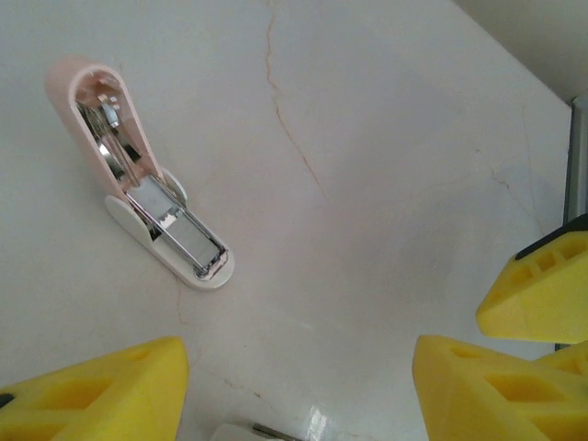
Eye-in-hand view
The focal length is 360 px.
Please verify whether the lens is less than 9 in from the stapler at column 139, row 197.
yes
Pixel column 535, row 373 and the stapler at column 139, row 197: distance?
5.9 in
Looking at this photo, is pixel column 276, row 396 farther from the camera than pixel column 300, row 135?
no
depth of pixel column 370, row 236
9.2 in
Tell me the distance from the viewpoint to pixel column 535, row 373.
2.7 in
Where along the depth axis is pixel column 186, row 129, counting from the camera?
8.1 in
